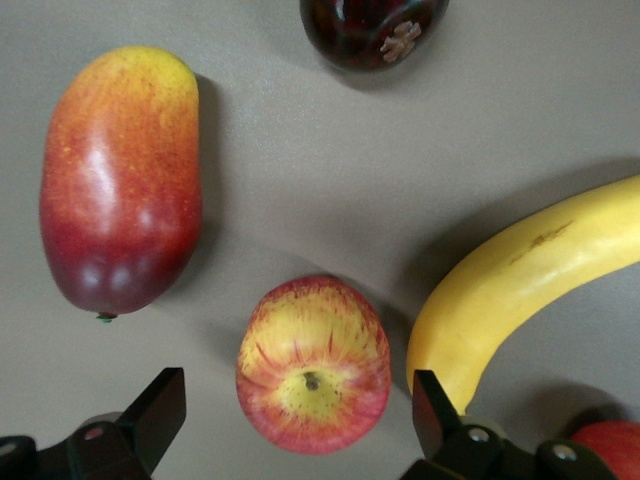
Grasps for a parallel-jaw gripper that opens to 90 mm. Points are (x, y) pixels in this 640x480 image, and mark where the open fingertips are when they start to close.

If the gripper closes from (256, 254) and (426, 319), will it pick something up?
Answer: No

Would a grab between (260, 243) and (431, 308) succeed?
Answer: No

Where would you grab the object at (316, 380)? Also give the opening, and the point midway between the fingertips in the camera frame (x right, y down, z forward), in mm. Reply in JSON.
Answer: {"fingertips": [[223, 344], [409, 364]], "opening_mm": 89, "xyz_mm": [-3, 52, 184]}

